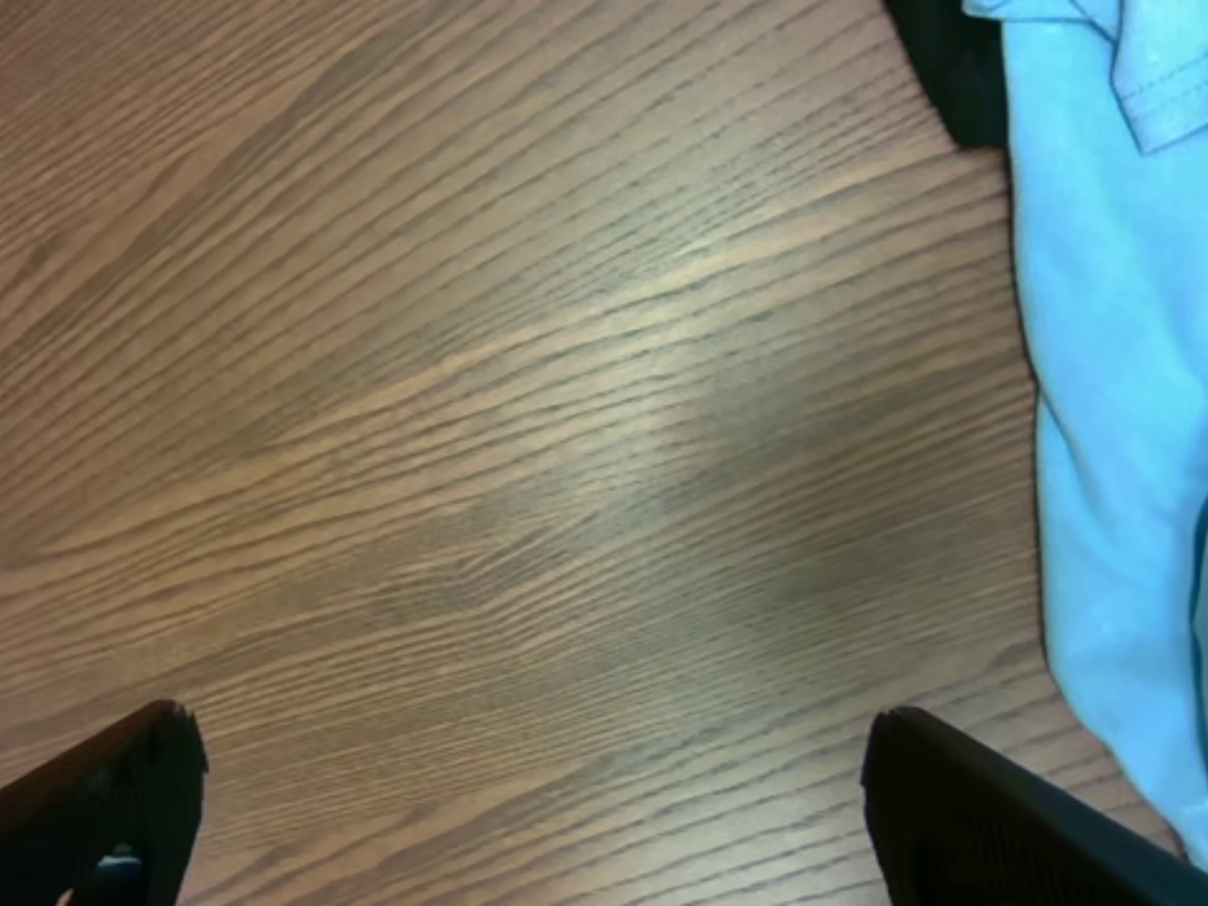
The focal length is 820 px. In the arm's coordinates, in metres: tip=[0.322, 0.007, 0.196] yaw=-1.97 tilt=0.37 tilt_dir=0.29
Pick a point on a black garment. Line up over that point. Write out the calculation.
Black garment: at (950, 39)
Going straight down, the gripper lands at: (672, 465)
Gap right in the image ≈ 0.080 m
Gap up in the image ≈ 0.136 m
Image right, in the arm's axes = (cos(yaw), sin(yaw)) = (cos(-1.97), sin(-1.97)) = (-0.389, -0.921)
Image up, in the arm's axes = (-sin(yaw), cos(yaw)) = (0.921, -0.389)
Move = gap right · image right + gap up · image up = 0.080 · (-0.389, -0.921) + 0.136 · (0.921, -0.389) = (0.094, -0.127) m
New position = tip + move = (0.322, 0.007) + (0.094, -0.127) = (0.416, -0.120) m
Length of the move = √(0.094² + (-0.127)²) = 0.158 m
Lined up to begin with (within 0.02 m)? 0.158 ≥ 0.02, so no
